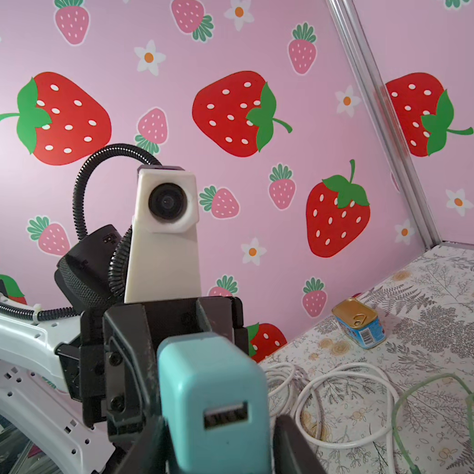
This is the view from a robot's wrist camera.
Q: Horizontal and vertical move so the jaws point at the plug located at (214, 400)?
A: Left 0.0 inches, up 1.0 inches.
